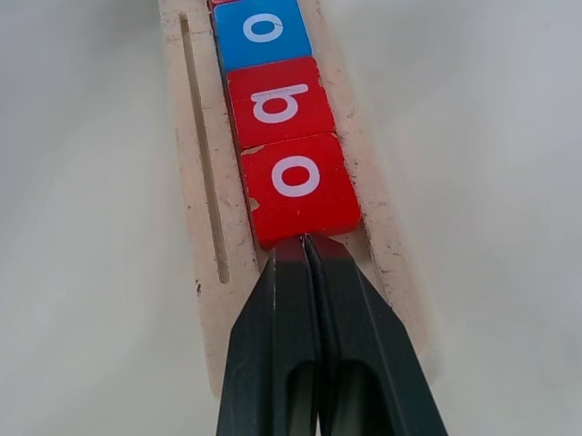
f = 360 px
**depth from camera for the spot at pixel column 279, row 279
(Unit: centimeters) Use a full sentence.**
By my estimate, the spot at pixel column 279, row 279 is 7.0cm from the camera.

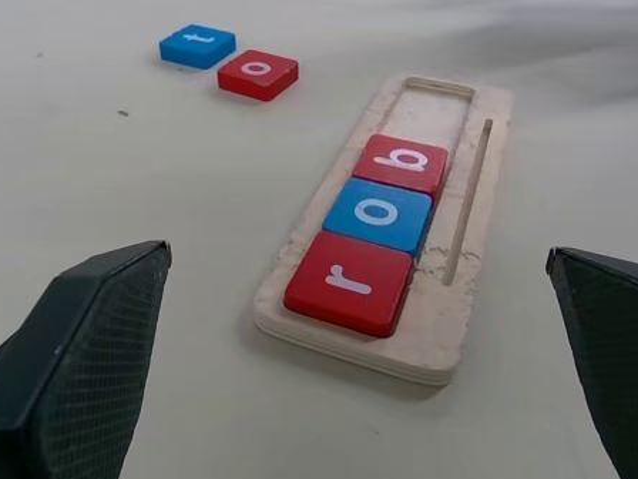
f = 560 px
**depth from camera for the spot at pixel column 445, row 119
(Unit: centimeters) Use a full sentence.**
By my estimate, the spot at pixel column 445, row 119 is 26.0cm from the camera.

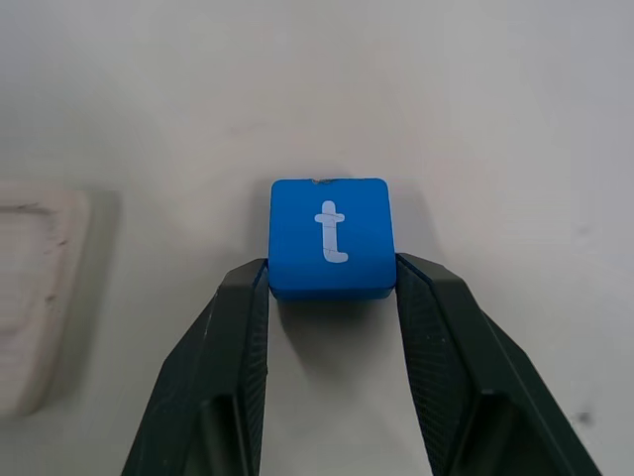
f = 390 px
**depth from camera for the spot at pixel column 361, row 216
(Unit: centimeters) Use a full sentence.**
By my estimate, the spot at pixel column 361, row 216 is 10.4cm from the camera.

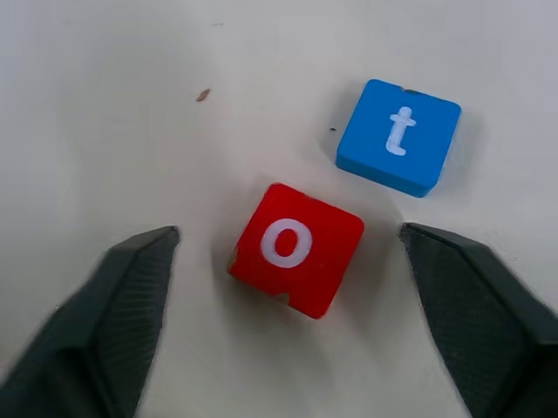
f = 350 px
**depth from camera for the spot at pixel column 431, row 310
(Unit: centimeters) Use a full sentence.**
By my estimate, the spot at pixel column 431, row 310 is 8.5cm from the camera.

